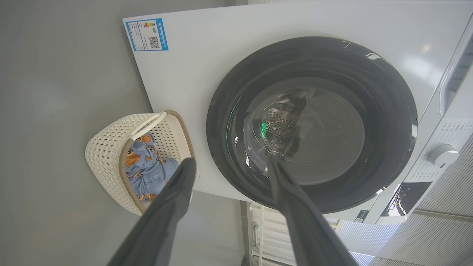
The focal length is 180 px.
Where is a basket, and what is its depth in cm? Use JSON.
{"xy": [109, 145], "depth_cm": 37.7}
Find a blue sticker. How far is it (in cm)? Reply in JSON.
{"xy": [146, 33], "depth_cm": 42.3}
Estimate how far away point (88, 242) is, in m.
0.42
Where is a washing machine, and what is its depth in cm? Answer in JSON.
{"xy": [320, 84], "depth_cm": 38.6}
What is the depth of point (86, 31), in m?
0.38
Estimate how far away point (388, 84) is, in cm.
33.0
